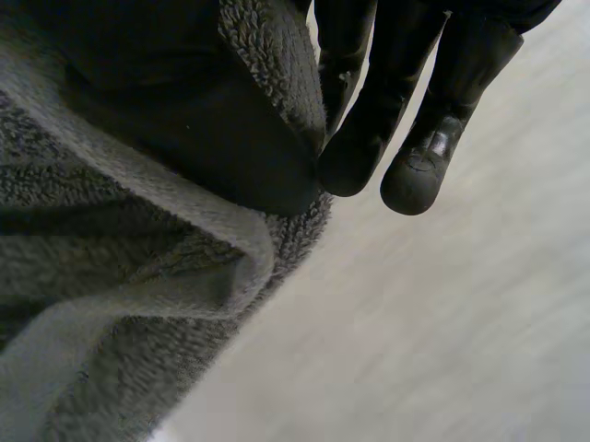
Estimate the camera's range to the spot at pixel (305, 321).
56.4 centimeters
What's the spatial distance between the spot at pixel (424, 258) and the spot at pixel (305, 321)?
20.6 centimeters
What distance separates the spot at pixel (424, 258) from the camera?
54.7 centimeters
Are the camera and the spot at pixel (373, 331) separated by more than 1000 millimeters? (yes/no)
No
